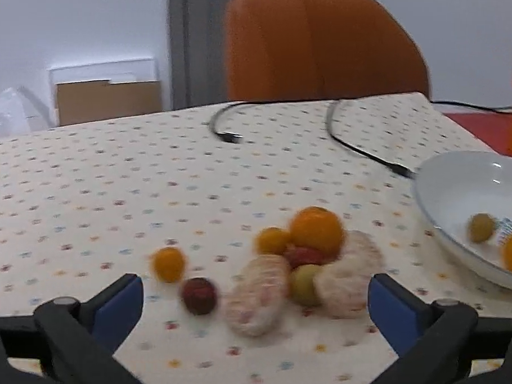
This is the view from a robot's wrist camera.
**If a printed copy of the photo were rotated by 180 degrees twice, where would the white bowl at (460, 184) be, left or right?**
Right.

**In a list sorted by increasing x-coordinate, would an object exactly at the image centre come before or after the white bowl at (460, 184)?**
Before.

